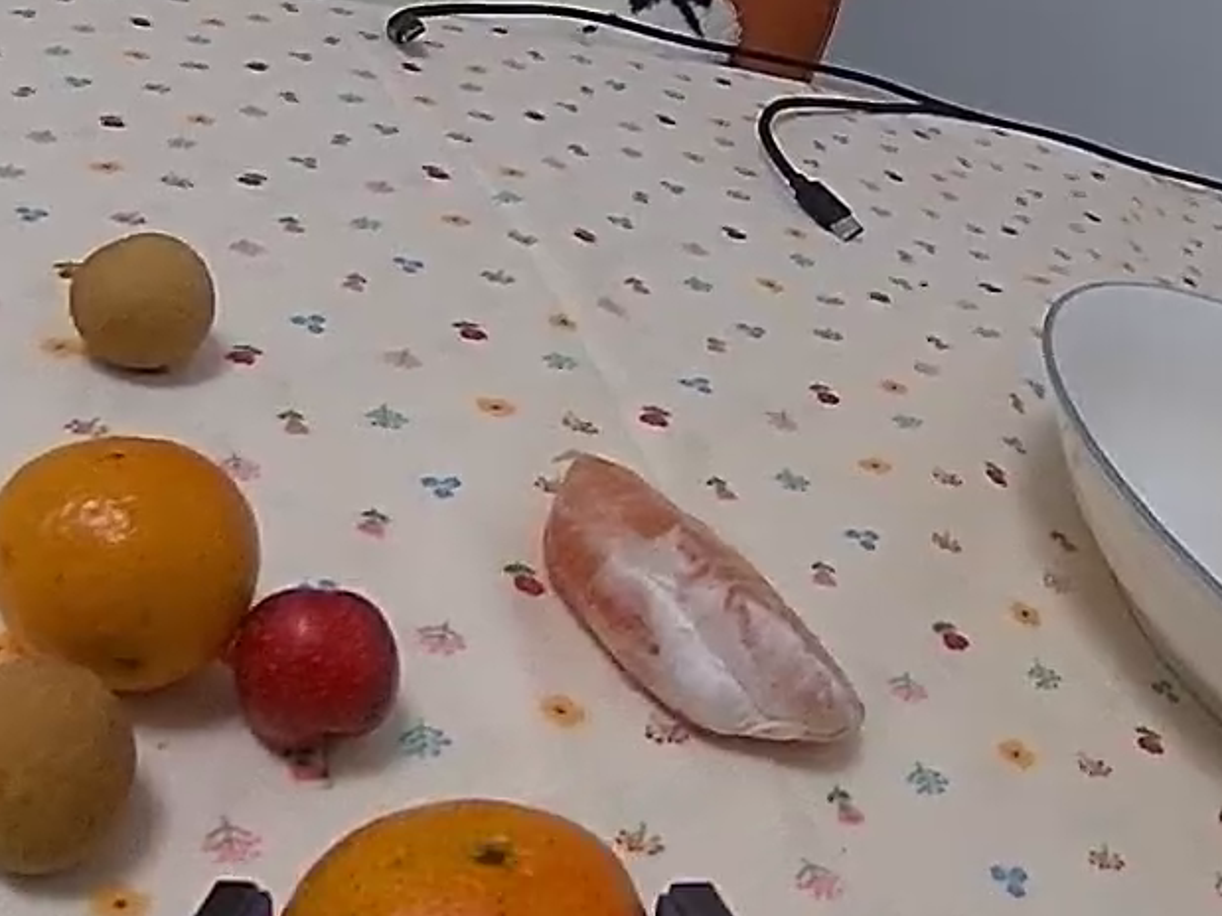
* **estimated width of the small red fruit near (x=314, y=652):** 23 millimetres
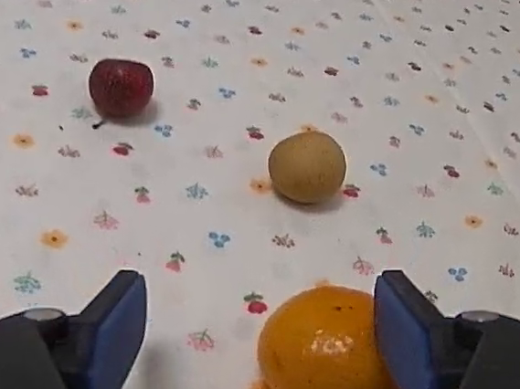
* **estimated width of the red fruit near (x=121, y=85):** 24 millimetres
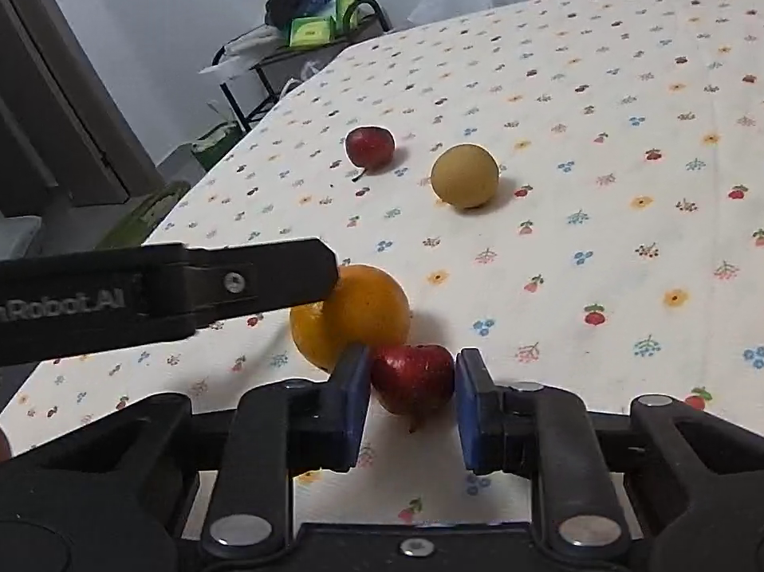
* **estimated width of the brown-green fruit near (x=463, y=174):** 27 millimetres
